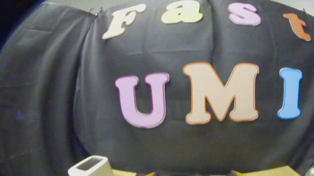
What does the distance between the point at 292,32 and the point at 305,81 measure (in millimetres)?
357

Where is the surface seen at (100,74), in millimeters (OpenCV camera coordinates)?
(-335, -107, 786)

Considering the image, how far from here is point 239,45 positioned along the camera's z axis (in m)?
0.575

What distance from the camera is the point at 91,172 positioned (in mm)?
429

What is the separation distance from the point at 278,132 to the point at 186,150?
50.8 cm

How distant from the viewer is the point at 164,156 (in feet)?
2.119

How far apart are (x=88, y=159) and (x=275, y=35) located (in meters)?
1.233

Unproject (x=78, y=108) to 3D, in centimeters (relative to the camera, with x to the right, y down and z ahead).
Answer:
(-52.4, 11.1, 82.4)

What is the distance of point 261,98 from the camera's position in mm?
529

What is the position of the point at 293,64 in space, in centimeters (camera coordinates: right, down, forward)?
(68.3, -21.3, 48.1)

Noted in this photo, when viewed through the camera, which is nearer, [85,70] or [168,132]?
[168,132]

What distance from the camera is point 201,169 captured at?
0.585m

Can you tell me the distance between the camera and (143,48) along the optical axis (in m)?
0.717

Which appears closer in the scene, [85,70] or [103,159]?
[103,159]

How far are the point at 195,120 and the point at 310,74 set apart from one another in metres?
0.747

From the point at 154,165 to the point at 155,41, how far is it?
0.757 meters

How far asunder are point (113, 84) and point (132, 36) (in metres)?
0.319

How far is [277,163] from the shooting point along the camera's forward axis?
456mm

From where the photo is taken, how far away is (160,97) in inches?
26.32

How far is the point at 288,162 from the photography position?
0.431 meters
